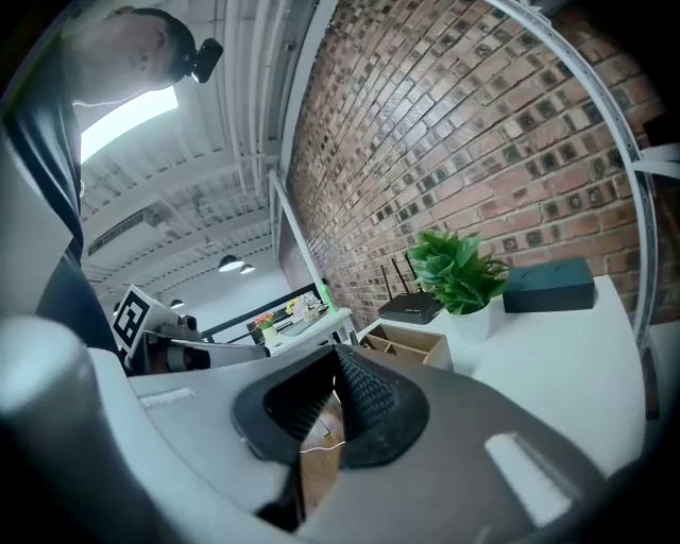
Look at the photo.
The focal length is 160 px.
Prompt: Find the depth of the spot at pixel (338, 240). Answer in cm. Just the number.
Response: 131.8

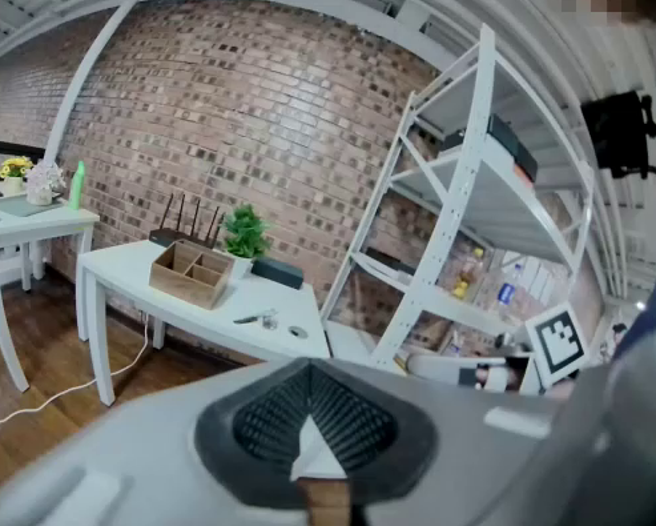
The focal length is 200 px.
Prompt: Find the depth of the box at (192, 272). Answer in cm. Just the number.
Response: 47.7

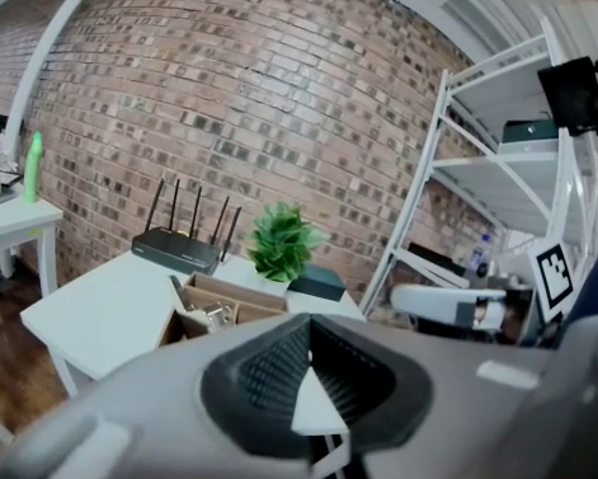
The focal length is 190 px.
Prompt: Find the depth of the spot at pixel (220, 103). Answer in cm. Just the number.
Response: 59.4

